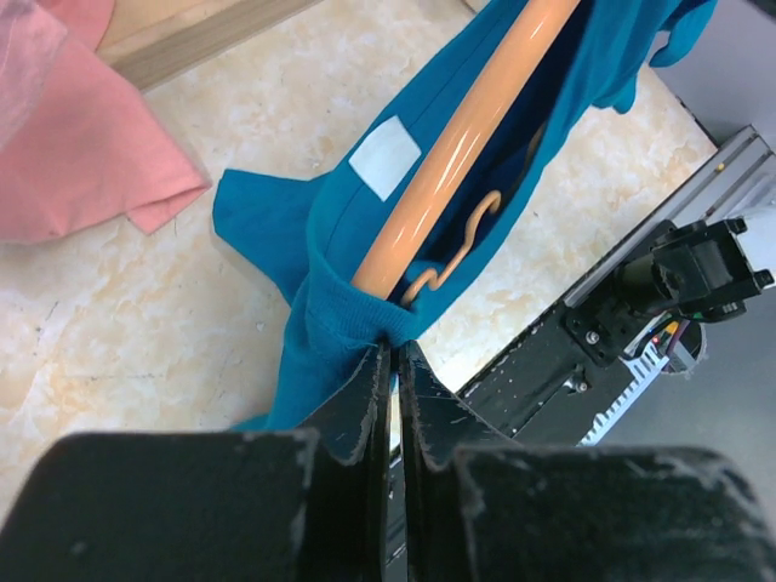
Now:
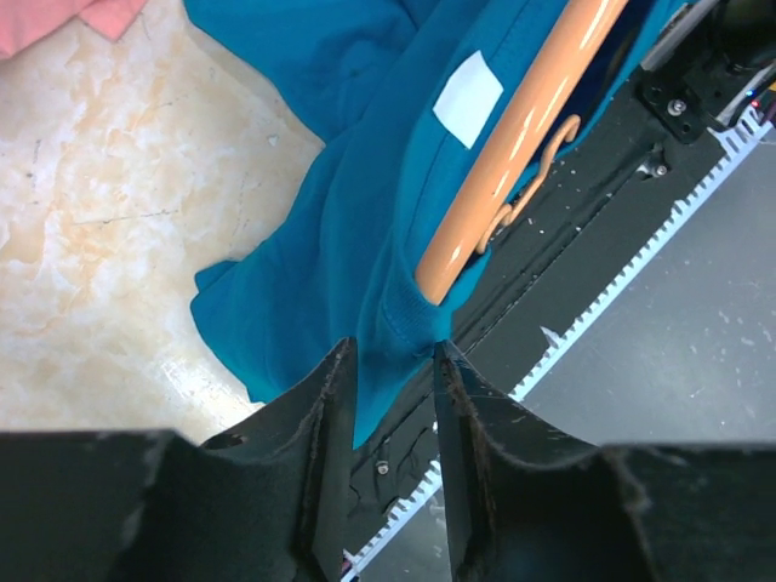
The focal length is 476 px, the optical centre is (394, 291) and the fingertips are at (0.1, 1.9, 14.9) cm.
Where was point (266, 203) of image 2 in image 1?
[244, 378]
